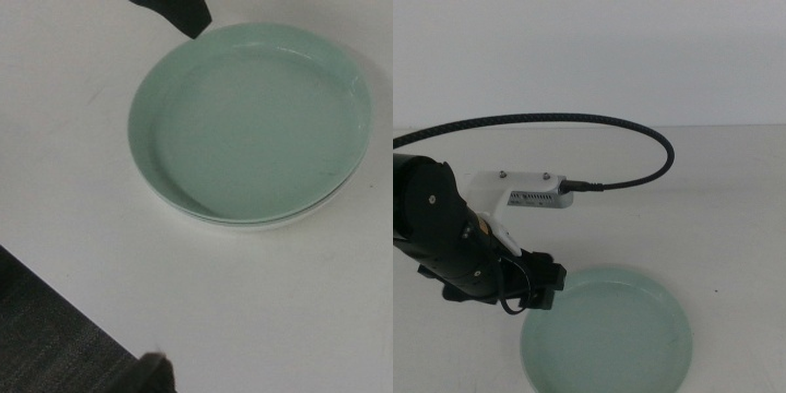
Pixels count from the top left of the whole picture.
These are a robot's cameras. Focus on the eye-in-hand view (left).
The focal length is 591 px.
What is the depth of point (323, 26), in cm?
51.3
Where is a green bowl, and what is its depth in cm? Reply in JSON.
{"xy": [251, 124], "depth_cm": 46.5}
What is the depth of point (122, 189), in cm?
45.8
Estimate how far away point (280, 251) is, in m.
0.421
